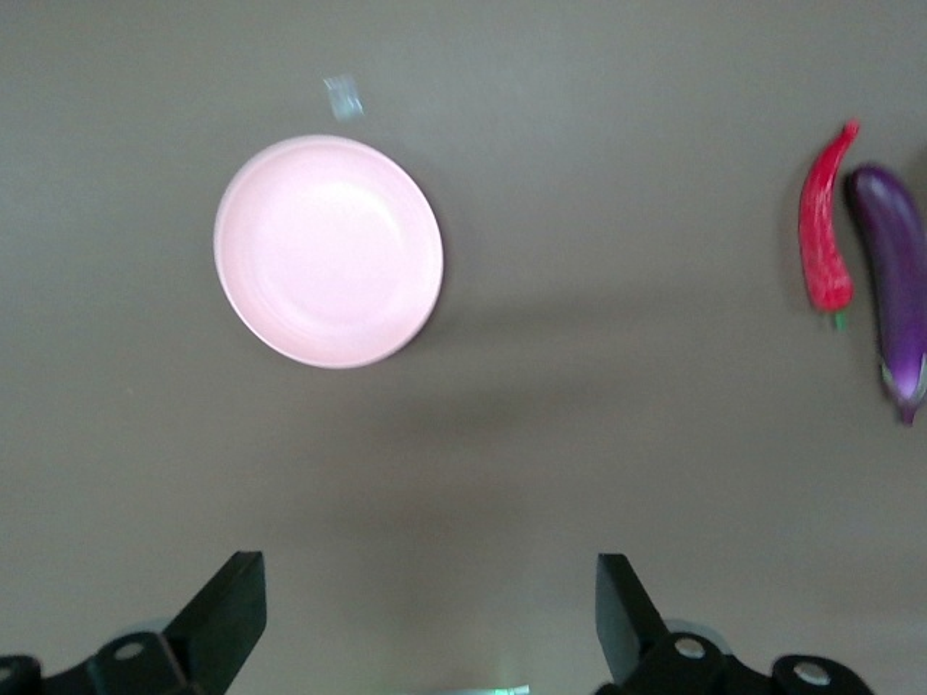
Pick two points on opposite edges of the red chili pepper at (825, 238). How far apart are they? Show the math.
Real span ~ 14.1 cm
Edge pixels: (823, 310), (829, 143)
Span in pixels = sqrt((829 - 823)**2 + (310 - 143)**2) = 167 px
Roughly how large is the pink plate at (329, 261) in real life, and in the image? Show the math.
Real span ~ 19.9 cm
Edge pixels: (328, 136), (328, 367)
Span in pixels = 367 - 136 = 231 px
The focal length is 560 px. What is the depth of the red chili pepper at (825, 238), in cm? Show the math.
Depth = focal length * real span / span in pixels = 560 * 14.1 / 167 = 47.3 cm
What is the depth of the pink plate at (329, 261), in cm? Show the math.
Depth = focal length * real span / span in pixels = 560 * 19.9 / 231 = 48.2 cm
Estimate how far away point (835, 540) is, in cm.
57.3
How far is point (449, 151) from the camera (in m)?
0.48
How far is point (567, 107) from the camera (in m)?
0.47
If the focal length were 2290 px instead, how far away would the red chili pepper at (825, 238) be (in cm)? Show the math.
Depth = focal length * real span / span in pixels = 2290 * 14.1 / 167 = 193.3 cm
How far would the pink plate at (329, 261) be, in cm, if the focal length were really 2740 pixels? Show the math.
Depth = focal length * real span / span in pixels = 2740 * 19.9 / 231 = 236.0 cm
